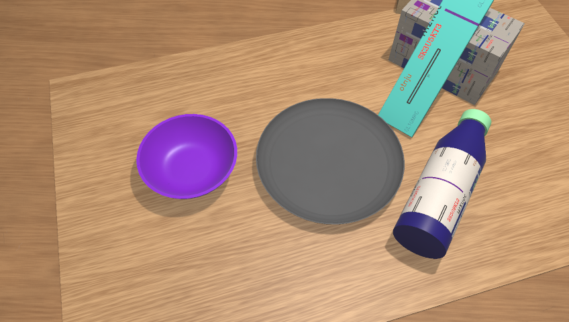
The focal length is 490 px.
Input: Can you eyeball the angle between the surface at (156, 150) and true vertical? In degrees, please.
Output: 40 deg
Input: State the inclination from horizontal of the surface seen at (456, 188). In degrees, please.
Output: 21 deg
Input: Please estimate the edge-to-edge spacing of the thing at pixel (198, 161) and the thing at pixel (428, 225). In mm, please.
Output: 160 mm
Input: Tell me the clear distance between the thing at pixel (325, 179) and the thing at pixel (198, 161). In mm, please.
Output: 21 mm
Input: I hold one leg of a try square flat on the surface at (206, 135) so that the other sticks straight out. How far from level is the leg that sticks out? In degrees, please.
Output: 42 deg
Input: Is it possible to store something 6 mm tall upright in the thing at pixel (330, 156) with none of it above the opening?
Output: Yep
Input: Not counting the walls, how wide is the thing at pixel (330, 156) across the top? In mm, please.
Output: 148 mm
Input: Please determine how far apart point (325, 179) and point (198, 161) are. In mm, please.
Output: 131 mm
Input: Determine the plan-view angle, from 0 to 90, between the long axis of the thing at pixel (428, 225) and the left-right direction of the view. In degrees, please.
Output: 60 deg
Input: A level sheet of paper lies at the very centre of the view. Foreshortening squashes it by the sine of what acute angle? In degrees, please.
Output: 58 deg
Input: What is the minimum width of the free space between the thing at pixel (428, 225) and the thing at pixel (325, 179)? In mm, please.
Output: 14 mm
